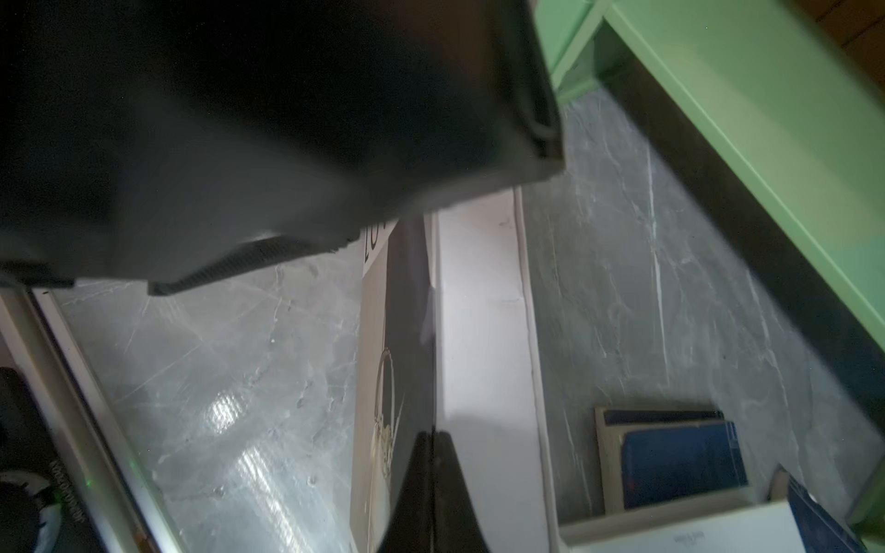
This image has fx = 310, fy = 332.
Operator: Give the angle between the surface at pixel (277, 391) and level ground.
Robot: about 0°
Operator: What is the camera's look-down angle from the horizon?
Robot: about 71°
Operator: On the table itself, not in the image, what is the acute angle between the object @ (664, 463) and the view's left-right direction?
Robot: about 4°
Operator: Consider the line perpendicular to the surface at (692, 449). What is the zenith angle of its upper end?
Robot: about 6°
